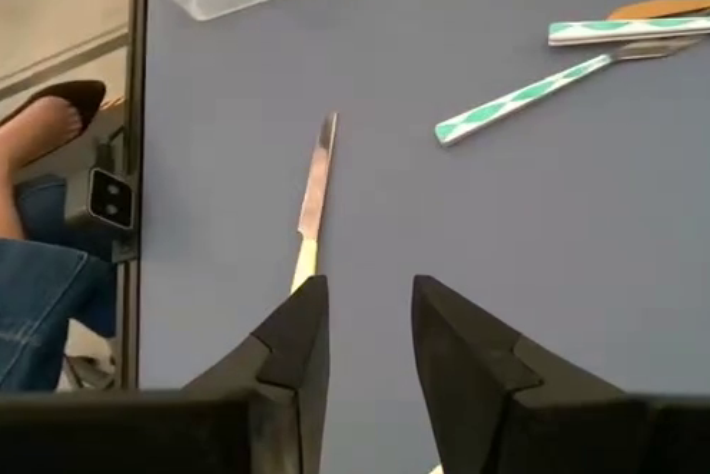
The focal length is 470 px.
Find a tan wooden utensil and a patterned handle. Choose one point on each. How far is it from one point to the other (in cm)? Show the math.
Tan wooden utensil: at (654, 7), depth ≈ 30.6 cm
Patterned handle: at (464, 123), depth ≈ 31.9 cm
Offset across the image ≈ 14.5 cm
Depth offset = 31.9 − 30.6 = 1.3 cm
Distance = √(offset across the image² + depth offset²) = √(14.5² + 1.3²) = 14.6 cm
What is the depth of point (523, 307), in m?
0.27
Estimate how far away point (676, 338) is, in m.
0.24
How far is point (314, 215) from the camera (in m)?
0.34
